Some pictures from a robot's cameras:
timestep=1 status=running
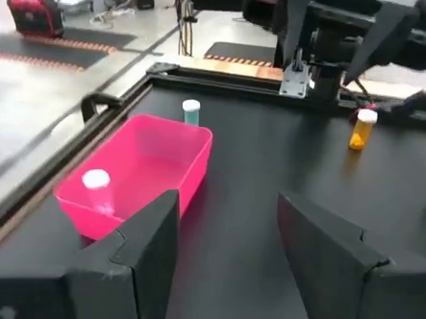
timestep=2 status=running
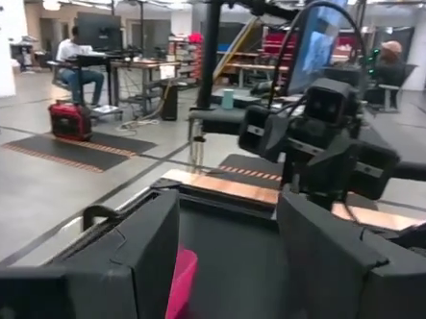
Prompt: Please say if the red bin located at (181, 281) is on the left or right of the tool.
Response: Going by the photo, left.

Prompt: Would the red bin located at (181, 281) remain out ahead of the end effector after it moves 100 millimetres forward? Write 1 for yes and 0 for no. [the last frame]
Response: 1

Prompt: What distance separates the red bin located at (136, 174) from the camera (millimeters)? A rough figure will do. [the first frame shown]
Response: It's 457 millimetres away.

